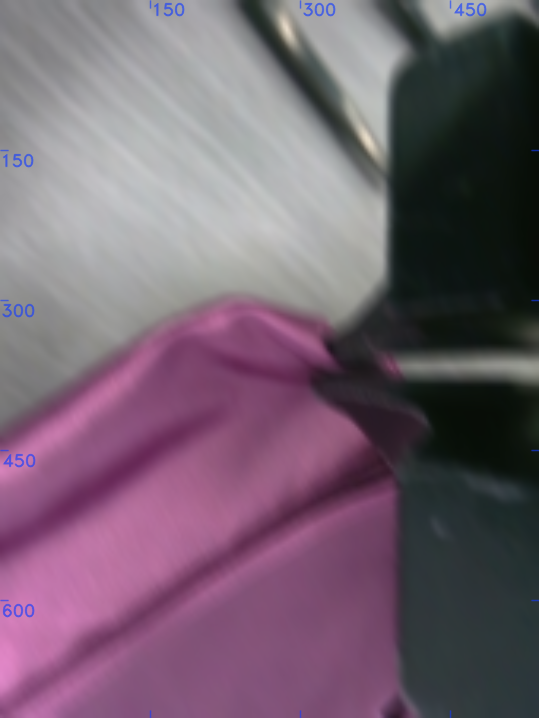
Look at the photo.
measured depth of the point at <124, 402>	5 in
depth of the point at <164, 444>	5 in
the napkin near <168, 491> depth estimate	6 in
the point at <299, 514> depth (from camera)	6 in
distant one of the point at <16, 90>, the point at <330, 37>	The point at <330, 37>
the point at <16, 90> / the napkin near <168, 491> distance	5 in
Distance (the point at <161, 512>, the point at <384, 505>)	3 in
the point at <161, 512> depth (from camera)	6 in
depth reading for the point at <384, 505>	6 in
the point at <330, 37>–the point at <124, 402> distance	6 in
